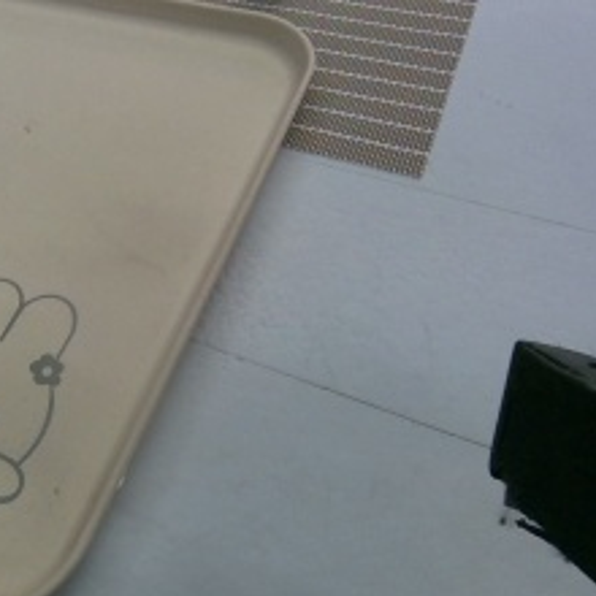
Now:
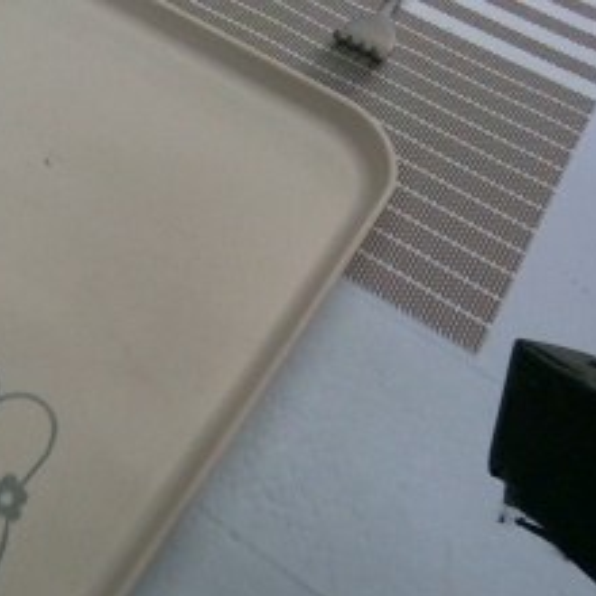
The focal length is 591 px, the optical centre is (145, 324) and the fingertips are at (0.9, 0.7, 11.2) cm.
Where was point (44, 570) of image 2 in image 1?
[88, 414]
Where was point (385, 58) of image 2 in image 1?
out of view
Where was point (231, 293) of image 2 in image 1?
[196, 184]
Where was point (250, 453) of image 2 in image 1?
[240, 296]
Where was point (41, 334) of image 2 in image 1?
[50, 250]
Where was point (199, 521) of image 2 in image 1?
[207, 354]
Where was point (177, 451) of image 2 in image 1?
[177, 307]
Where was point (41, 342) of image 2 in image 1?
[51, 256]
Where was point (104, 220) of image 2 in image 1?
[82, 158]
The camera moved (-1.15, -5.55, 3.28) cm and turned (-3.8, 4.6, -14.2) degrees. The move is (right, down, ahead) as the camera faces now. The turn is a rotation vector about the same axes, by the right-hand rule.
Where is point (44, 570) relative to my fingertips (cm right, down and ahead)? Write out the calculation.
Same point in image 1: (88, 414)
Lens distortion: small
Without the rotation = (88, 414) rotated by (3.8, -4.6, 14.2) degrees = (25, 353)
Disparity in y = 353 − 570 = -217 px
Pixels from centre = 353 − 324 = 29 px
Depth = (focal length × move down − pixels from centre × move ahead) / disparity = (591 × (-5.55) − 29 × 3.28) / (-217) = (-3280.05 − 95.12) / (-217) = -3375.17 / (-217) = 15.6 cm
Right of the camera = (x − centre x) × depth / focal length = (44 − 145) × 15.6 / 591 = -2.7 cm
Down from the camera = (y − centre y) × depth / focal length = (570 − 324) × 15.6 / 591 = 6.5 cm
Offset = (right, down, depth) − fingertips = (-2.7, 6.5, 15.6) − (0.9, 0.7, 11.2) = (-3.6, 5.8, 4.4) cm
Between the fingers? no
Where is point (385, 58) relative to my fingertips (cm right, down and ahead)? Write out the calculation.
Same point in image 1: out of view, so can't triangulate
Depth ≈ 25.8 cm
Right of the camera ≈ 10.6 cm
Down from the camera ≈ -11.7 cm
Offset = (right, down, depth) − fingertips = (10.6, -11.7, 25.8) − (0.9, 0.7, 11.2) = (9.7, -12.4, 14.6) cm
Between the fingers? no
